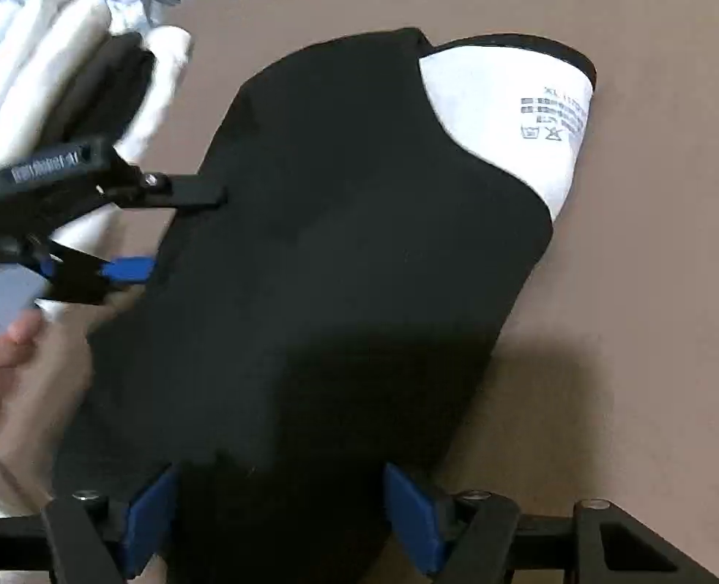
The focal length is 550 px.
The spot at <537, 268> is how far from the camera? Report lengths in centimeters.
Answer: About 19.0 cm.
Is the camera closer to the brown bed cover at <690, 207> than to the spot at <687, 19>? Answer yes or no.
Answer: Yes.
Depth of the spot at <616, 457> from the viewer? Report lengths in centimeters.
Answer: About 14.1 cm.
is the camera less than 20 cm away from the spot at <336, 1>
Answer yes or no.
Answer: No.
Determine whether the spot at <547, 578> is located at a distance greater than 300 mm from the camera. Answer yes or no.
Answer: No.
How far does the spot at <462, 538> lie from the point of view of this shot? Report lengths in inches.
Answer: About 3.1 in.
